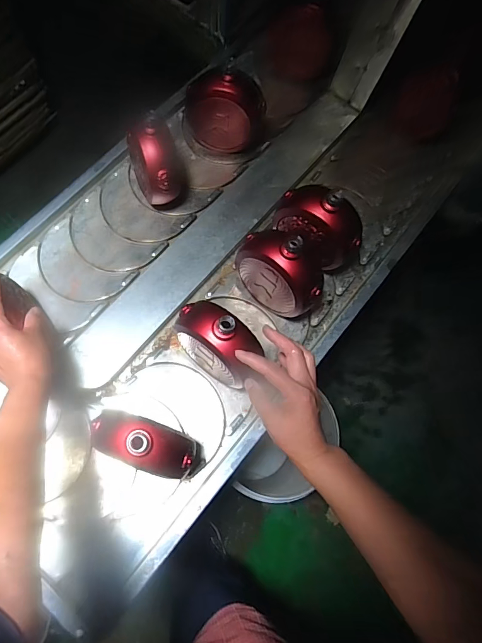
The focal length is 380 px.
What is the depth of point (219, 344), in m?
0.51
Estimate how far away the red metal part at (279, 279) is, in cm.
59.1
